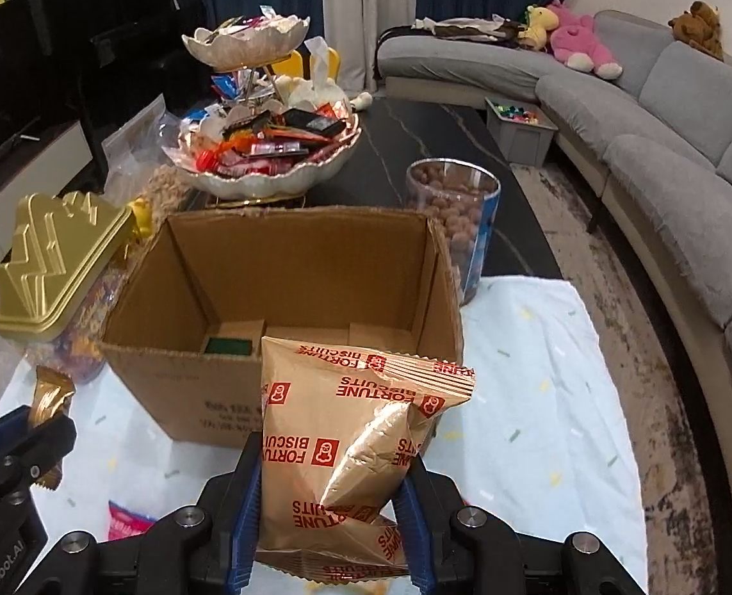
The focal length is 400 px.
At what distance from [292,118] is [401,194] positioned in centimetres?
21.0

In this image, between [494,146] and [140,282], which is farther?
[494,146]

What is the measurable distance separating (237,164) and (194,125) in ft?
1.044

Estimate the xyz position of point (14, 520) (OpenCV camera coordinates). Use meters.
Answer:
(-0.099, 0.061, 0.064)

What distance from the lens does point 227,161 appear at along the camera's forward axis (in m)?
0.492

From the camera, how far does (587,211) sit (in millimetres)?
1357

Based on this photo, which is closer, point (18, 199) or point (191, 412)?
point (191, 412)

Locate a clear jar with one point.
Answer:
[455,214]

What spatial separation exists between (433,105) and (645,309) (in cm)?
86.7

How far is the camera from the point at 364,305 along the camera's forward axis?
0.383 m

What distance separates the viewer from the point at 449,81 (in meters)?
1.611

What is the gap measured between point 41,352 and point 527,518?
502mm

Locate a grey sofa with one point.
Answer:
(708,164)

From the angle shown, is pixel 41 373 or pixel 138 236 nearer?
pixel 41 373

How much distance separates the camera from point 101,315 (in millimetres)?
369

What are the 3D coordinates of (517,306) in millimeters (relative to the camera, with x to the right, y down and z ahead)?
(177, 8, 440)

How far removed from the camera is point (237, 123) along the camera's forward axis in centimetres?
57.6

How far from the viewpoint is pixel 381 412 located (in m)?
0.093

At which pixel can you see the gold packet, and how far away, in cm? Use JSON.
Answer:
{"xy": [49, 400], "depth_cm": 13.3}

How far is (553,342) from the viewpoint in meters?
0.404
